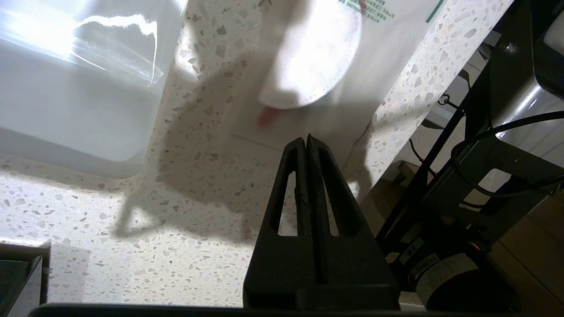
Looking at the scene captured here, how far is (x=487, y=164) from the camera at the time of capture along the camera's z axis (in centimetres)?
28.3

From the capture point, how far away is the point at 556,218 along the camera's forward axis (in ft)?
5.023

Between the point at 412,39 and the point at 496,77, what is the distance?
0.650 ft

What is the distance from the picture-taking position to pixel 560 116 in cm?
17.5

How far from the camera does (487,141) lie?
265 millimetres

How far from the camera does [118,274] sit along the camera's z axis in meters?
0.186

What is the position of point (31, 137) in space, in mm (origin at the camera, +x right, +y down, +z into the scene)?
(-125, -11, 143)

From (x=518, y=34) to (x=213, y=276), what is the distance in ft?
1.083

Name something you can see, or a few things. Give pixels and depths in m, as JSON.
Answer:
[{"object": "white sink basin", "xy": [66, 109], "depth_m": 0.154}, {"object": "black box", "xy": [17, 281], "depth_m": 0.144}, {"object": "white round disc", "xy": [315, 57], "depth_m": 0.126}]

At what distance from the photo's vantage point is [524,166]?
0.288m

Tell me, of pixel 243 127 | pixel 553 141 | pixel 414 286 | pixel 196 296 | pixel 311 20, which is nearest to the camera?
pixel 311 20

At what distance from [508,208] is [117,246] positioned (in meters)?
0.396

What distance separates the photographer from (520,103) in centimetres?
24.3

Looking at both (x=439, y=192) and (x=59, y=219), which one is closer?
(x=59, y=219)

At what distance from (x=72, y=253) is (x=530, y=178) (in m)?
0.414

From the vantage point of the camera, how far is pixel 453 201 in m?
0.310

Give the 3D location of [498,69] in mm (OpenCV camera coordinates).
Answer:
(202, -84, 264)

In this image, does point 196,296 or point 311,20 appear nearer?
point 311,20
